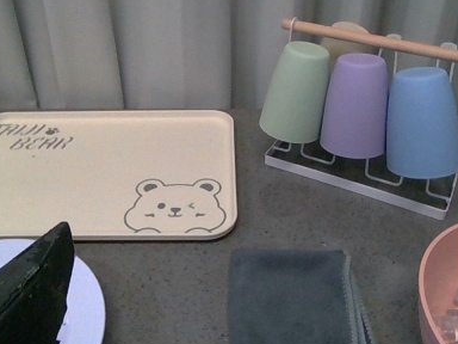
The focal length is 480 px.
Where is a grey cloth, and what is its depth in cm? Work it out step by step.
Location: (297, 318)
Edge pixels: (228, 310), (365, 314)
Apparent size = √((365 − 228)² + (314 − 310)²) = 137 px
Real size ≈ 12.3 cm
Depth = focal length × real size / apparent size = 480 × 12.3 / 137 = 43.1 cm
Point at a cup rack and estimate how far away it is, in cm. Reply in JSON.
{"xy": [366, 178], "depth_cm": 59.8}
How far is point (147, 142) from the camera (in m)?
0.70
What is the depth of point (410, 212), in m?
0.56
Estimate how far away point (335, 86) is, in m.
0.54
